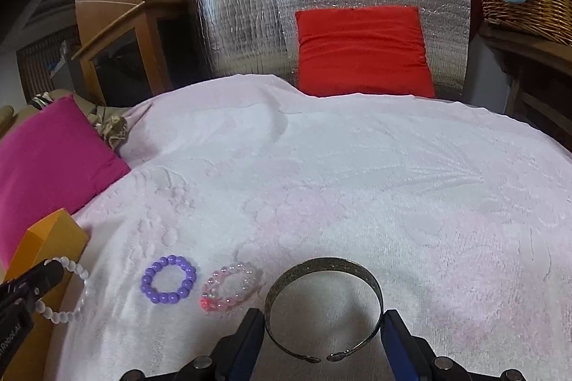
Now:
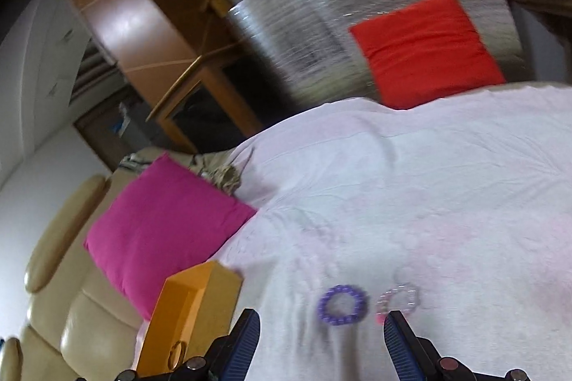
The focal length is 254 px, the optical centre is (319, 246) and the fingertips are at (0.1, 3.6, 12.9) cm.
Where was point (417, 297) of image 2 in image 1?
[256, 282]
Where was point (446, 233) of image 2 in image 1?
[312, 209]
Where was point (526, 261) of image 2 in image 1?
[416, 257]
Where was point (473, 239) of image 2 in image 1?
[345, 220]
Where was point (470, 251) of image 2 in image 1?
[338, 234]
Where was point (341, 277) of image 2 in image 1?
[177, 247]
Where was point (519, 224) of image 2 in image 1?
[412, 212]
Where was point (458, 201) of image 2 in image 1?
[337, 177]
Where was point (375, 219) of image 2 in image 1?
[233, 185]
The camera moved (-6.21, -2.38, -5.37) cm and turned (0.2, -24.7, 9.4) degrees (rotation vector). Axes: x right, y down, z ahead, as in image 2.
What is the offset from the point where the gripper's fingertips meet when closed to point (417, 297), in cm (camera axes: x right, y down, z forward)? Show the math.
In image 1: (256, 282)
Lens distortion: too large to triangulate
Depth ≈ 24.2 cm
Right of the camera ≈ 10.0 cm
Down from the camera ≈ 5.2 cm
Offset = (right, down, depth) − fingertips = (10.0, 5.2, 24.2) − (0.1, 3.6, 12.9) = (9.9, 1.6, 11.3) cm
Is that point where the fingertips would close? no
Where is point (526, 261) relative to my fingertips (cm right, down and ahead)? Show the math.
In image 1: (416, 257)
Lens distortion: too large to triangulate
Depth ≈ 18.8 cm
Right of the camera ≈ 20.4 cm
Down from the camera ≈ 1.5 cm
Offset = (right, down, depth) − fingertips = (20.4, 1.5, 18.8) − (0.1, 3.6, 12.9) = (20.3, -2.1, 5.9) cm
Is that point where the fingertips would close? no
